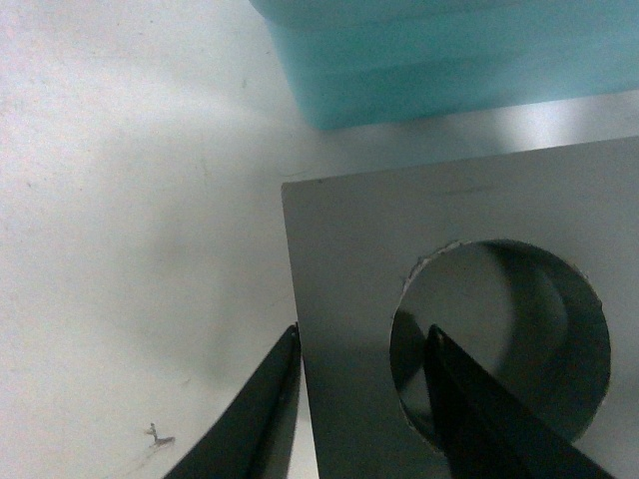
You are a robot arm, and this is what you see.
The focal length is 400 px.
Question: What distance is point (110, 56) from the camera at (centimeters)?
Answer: 17.2 centimeters.

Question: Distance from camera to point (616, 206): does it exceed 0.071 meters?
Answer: Yes.

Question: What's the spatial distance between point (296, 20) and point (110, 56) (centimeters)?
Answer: 12.8 centimeters.

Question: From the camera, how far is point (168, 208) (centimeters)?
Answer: 16.8 centimeters.

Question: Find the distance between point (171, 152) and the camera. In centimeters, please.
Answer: 16.9 centimeters.

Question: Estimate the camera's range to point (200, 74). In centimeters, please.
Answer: 17.2 centimeters.

